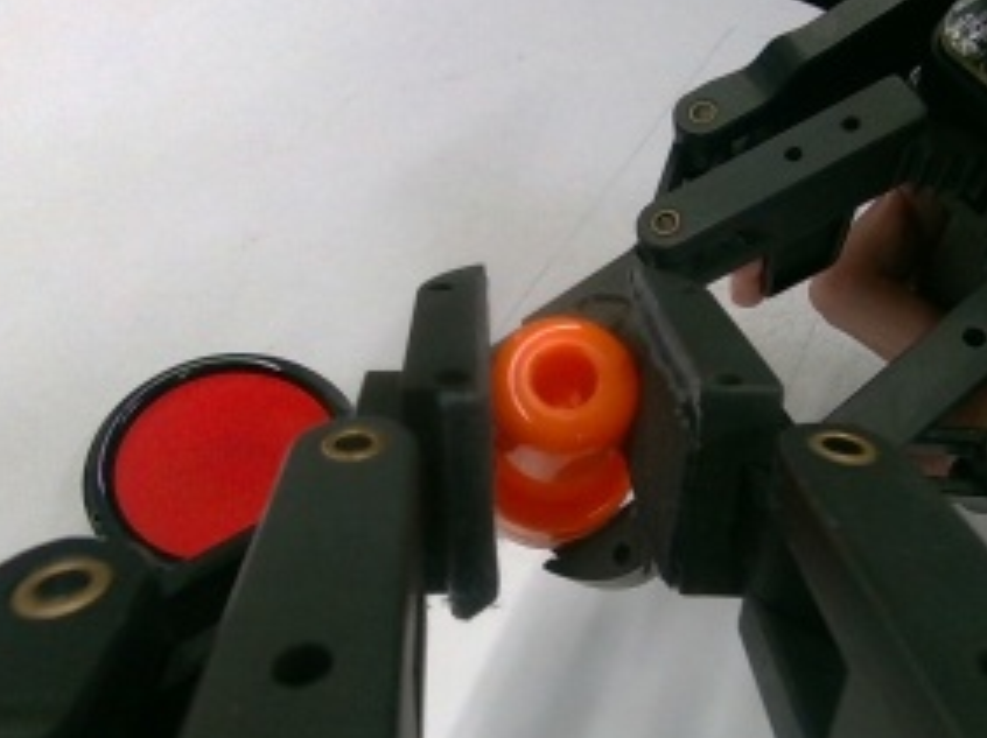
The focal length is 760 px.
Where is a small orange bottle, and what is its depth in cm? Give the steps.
Location: (561, 362)
Edges: (565, 320), (565, 540)
Span in pixels = 540 - 320 = 220 px
Physical span ≈ 3.1 cm
Depth = focal length × physical span / span in pixels = 760 × 3.1 / 220 = 10.7 cm
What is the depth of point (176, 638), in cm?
6.8
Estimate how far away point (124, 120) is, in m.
0.28
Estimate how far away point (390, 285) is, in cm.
25.0
